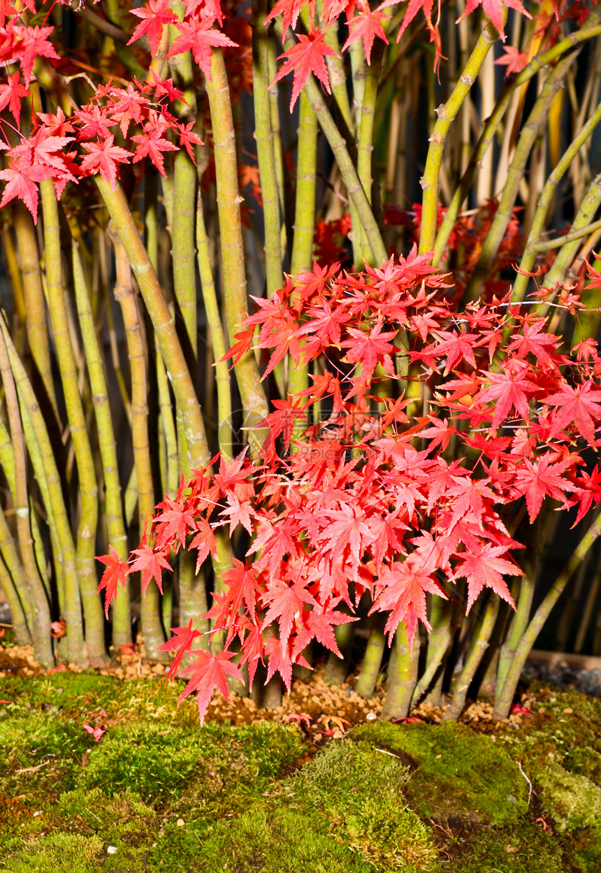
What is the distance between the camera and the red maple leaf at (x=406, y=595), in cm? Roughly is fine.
72 centimetres

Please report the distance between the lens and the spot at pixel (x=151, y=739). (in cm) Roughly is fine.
88 centimetres

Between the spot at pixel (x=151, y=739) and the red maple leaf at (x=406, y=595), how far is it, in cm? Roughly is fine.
30 centimetres

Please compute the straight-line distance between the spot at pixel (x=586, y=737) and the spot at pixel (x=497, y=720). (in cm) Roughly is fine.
8 centimetres

